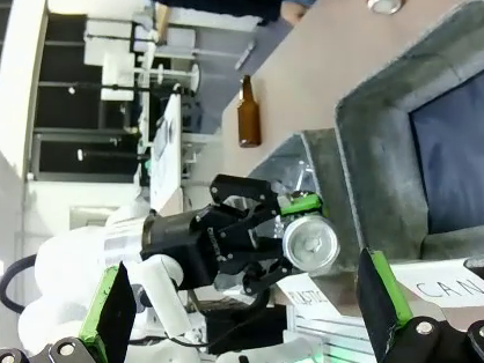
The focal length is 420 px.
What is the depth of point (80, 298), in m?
0.480
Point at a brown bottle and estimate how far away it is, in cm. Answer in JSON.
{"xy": [248, 110], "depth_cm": 107.2}
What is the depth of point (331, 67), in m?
0.733
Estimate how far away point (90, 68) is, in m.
5.261
